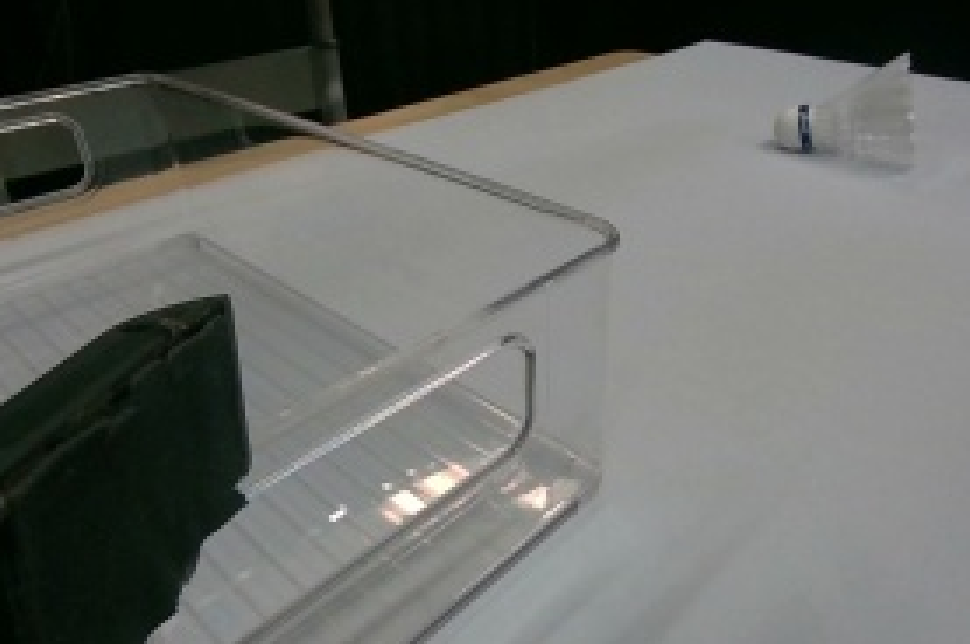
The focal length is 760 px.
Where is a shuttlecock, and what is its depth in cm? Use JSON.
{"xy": [852, 120], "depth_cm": 44.8}
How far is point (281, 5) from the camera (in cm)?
156.4
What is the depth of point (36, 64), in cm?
143.2
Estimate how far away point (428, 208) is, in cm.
22.7
